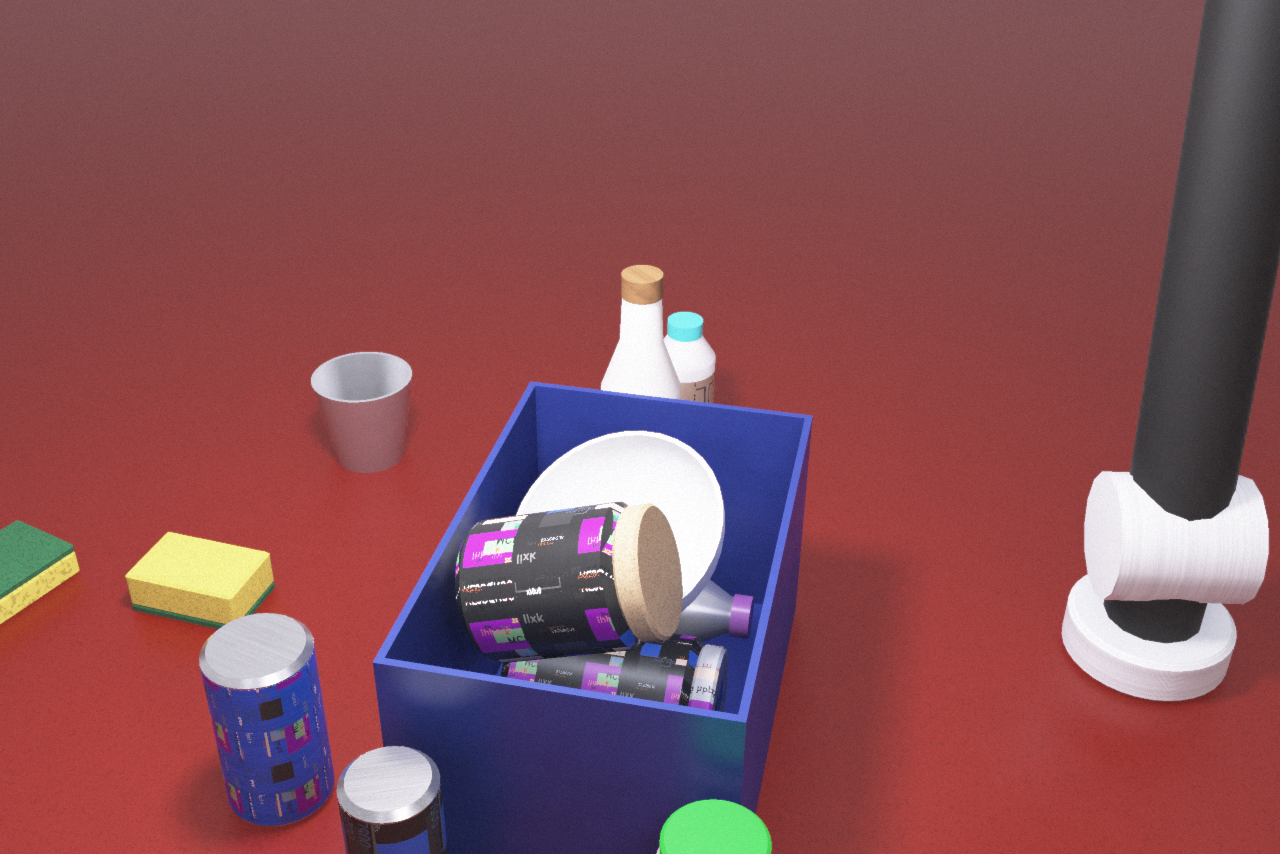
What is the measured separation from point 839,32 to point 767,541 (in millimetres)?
1463

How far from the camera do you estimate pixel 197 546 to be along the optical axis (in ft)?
3.43

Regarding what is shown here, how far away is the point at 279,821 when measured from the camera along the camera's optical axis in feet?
2.81

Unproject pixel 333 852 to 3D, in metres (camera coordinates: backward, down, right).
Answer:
(-0.847, 0.258, -0.186)

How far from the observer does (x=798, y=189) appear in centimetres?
171.5

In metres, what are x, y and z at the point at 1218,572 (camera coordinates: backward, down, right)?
(-0.915, 0.095, 0.379)

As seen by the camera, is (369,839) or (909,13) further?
(909,13)

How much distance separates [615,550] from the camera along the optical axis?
0.77 metres

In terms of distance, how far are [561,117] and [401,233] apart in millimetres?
416

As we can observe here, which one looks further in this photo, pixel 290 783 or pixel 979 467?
pixel 979 467

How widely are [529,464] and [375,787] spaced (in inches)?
12.86

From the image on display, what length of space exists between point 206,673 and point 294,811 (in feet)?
0.37

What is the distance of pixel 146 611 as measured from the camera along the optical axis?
3.379 ft

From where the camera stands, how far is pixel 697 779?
2.407 feet

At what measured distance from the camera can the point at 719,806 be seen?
71.2cm

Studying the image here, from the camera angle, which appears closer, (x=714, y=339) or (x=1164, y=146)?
(x=714, y=339)

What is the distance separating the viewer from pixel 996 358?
1.36 meters
